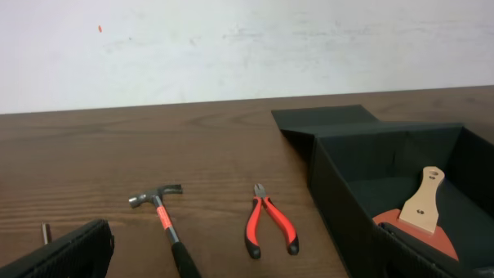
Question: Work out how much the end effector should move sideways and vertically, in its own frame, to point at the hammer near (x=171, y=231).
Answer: 7.8 cm to the left and 14.5 cm down

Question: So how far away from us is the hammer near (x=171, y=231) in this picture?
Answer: 29.2 cm

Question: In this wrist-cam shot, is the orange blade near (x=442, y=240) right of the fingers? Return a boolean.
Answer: true

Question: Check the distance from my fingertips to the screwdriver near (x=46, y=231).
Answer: 31.6 cm

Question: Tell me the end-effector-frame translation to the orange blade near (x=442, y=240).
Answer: 19.9 cm to the right, 13.1 cm down and 12.1 cm forward

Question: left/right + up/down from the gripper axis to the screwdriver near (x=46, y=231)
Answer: 22.7 cm to the left and 15.5 cm down

